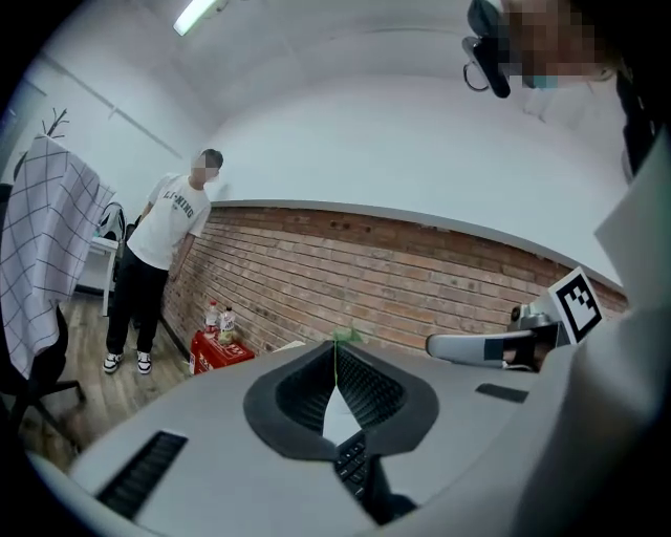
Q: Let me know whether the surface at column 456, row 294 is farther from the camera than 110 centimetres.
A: no
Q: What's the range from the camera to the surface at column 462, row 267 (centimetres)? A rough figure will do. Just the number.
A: 61
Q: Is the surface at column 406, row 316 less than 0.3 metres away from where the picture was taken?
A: no
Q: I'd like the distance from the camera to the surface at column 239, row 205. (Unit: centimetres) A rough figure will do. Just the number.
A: 111
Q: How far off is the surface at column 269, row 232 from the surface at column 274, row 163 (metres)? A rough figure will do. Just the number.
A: 0.51
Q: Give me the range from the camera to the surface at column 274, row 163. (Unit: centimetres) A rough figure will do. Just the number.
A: 98
